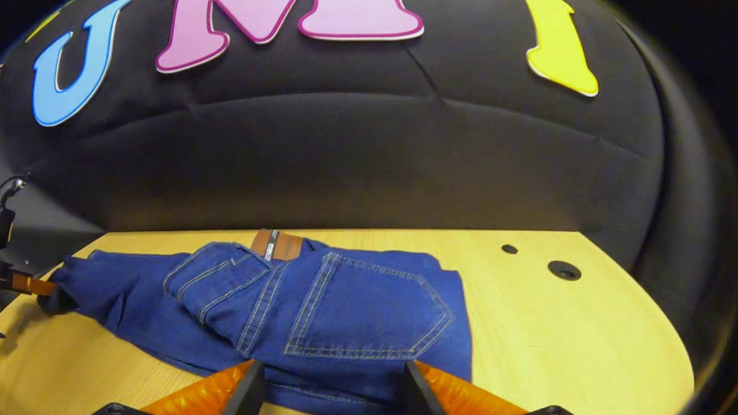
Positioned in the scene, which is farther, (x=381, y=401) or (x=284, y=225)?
(x=284, y=225)

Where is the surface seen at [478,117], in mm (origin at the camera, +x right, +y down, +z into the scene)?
(158, -151, 356)

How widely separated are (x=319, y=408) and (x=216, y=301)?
0.14 m

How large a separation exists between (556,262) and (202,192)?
598 mm

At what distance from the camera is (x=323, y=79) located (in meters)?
0.33

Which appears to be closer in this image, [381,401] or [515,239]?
[381,401]

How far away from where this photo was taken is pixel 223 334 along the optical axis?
183 millimetres

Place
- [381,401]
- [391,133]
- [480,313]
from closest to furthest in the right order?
[381,401]
[480,313]
[391,133]

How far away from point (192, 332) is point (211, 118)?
1.092ft

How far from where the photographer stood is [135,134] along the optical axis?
33.2cm

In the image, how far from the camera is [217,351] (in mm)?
180

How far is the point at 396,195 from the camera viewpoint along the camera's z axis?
43.2cm

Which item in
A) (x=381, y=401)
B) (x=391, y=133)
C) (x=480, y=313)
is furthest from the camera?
(x=391, y=133)

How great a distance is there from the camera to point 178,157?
37.3 centimetres

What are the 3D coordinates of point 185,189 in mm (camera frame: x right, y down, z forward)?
(-323, -50, 414)

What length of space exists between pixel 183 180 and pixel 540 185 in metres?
0.61

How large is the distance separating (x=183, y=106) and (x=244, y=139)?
0.12 meters

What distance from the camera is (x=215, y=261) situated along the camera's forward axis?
9.39 inches

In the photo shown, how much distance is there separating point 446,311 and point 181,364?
0.828ft

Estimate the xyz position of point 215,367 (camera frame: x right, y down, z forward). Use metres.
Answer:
(-0.127, 0.148, 0.166)

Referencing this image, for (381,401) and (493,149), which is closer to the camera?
(381,401)

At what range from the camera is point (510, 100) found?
0.34m

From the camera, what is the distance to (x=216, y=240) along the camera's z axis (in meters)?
0.43
